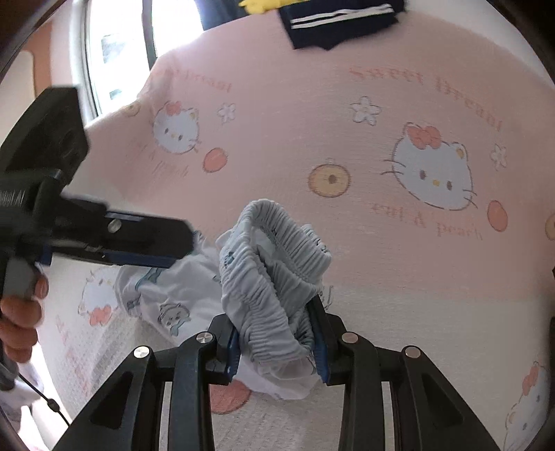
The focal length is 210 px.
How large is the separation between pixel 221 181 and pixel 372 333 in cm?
39.0

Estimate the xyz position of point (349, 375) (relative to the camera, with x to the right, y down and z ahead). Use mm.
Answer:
(27, 52, 65)

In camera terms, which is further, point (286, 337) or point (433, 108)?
point (433, 108)

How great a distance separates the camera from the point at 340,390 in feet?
0.49

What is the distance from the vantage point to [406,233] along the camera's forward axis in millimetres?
276

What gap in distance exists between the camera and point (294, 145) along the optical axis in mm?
386

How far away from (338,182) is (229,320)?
30.5 cm

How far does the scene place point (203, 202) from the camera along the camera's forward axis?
0.40 m

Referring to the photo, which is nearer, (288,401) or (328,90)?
(288,401)

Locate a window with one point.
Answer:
[114, 52]

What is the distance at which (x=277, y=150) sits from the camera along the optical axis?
1.317 ft

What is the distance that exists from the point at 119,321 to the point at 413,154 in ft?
1.75

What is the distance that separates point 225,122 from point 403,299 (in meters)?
0.51

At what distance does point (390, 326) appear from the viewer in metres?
0.19

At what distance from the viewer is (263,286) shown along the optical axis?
9.0cm

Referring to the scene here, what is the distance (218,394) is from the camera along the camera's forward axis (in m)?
0.16

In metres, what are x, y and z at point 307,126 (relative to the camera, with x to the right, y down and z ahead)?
(0.060, -0.214, 0.372)
